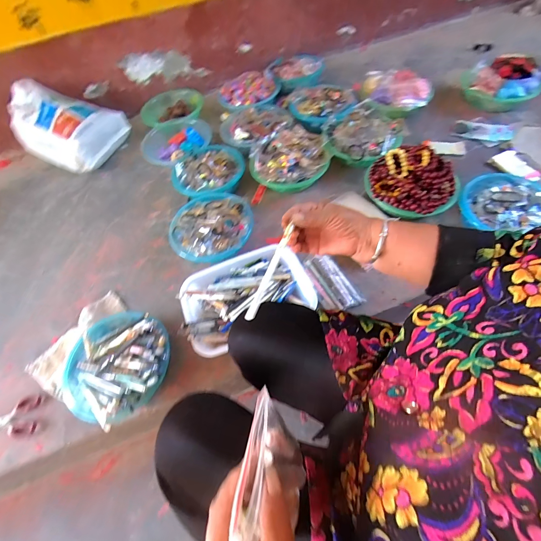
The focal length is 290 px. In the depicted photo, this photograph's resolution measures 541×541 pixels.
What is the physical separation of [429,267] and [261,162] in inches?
26.00

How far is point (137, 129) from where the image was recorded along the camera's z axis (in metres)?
1.26

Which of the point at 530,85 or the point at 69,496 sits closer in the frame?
the point at 69,496

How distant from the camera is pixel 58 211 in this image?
1.01 meters

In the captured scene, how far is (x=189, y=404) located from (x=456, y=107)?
1.25 m

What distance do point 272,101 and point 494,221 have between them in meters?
0.87

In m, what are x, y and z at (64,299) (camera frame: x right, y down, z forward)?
(-0.574, 0.082, 0.818)

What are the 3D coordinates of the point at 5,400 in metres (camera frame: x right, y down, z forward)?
(-0.608, 0.299, 0.674)

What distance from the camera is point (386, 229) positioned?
1.303 ft

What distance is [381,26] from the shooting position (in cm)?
136.5

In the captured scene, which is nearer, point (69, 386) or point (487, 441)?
point (487, 441)

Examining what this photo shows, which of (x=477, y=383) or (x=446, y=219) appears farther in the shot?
(x=446, y=219)

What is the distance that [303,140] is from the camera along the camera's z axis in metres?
0.90

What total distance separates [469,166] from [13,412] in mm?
1392

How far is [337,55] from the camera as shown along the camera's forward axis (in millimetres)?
1391

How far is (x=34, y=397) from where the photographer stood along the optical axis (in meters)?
0.67

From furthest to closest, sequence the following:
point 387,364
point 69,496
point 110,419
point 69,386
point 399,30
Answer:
point 399,30 → point 69,496 → point 69,386 → point 110,419 → point 387,364

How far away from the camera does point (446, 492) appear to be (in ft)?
0.61

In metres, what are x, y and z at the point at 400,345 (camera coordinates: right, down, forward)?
(0.129, 0.075, 0.291)

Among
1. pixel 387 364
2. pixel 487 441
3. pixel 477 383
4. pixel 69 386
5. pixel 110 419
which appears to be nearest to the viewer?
pixel 487 441

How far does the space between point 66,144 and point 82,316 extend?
72.1 centimetres

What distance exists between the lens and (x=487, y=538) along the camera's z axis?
0.533ft

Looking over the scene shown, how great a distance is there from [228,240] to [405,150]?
0.52 meters
